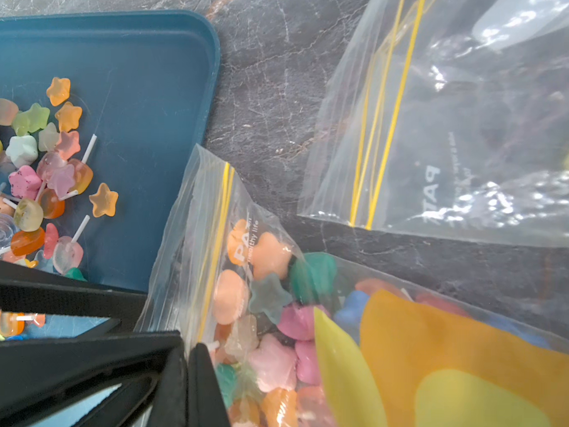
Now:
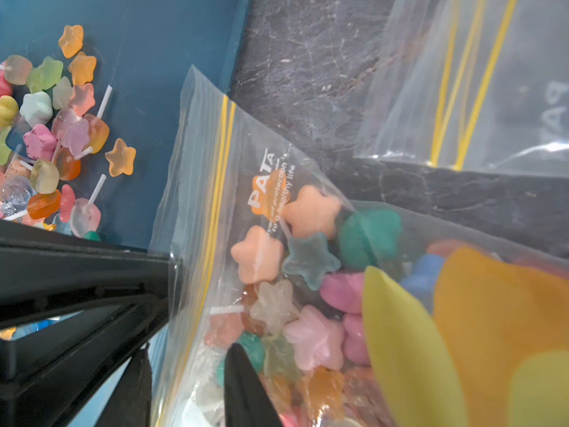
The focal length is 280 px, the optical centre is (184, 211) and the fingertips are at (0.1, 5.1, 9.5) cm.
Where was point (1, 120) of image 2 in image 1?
out of view
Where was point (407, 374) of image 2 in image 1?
[339, 390]
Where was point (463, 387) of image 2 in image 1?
[383, 402]
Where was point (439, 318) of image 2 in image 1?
[364, 348]
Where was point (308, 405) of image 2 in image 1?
[270, 422]
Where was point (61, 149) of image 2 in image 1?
[46, 190]
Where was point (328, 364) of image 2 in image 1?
[284, 385]
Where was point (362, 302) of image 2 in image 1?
[308, 331]
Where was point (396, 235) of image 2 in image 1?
[332, 277]
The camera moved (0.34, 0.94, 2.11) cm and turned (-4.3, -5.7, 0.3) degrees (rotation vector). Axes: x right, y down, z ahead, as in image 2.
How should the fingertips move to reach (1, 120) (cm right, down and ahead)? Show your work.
Same point in image 1: out of view, so can't triangulate
Estimated depth ≈ 21.4 cm
Right of the camera ≈ -14.0 cm
Down from the camera ≈ -6.5 cm
From the fingertips = (right, down, depth) - fingertips = (-14.0, -6.5, 21.4) - (0.1, 5.1, 9.5) = (-14.1, -11.6, 11.9) cm
Is that point where the fingertips would close? no
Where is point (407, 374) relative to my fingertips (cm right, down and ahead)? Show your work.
Same point in image 1: (339, 390)
Lens distortion: small
Corrected for the turn = (339, 390) rotated by (4.3, 5.7, -0.3) degrees = (370, 371)
Parallax in x = 370 - 407 = -37 px
Pixels from centre = 370 - 184 = 186 px
Depth = (focal length × move right - pixels from centre × move ahead) / parallax = (280 × 0.34 - 186 × 2.11) / (-37) = (95.2 - 392.46) / (-37) = -297.26 / (-37) = 8.0 cm
Right of the camera ≈ 6.4 cm
Down from the camera ≈ 4.4 cm
From the fingertips = (right, down, depth) - fingertips = (6.4, 4.4, 8.0) - (0.1, 5.1, 9.5) = (6.3, -0.7, -1.5) cm
Is that point where the fingertips would close? no
